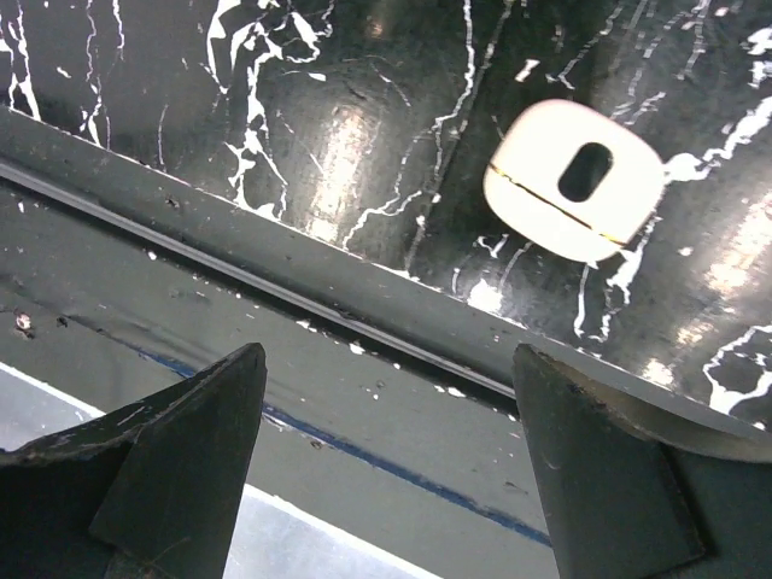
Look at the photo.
The charging case less wide than 0.8 inches? Answer in JSON. -> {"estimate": false}
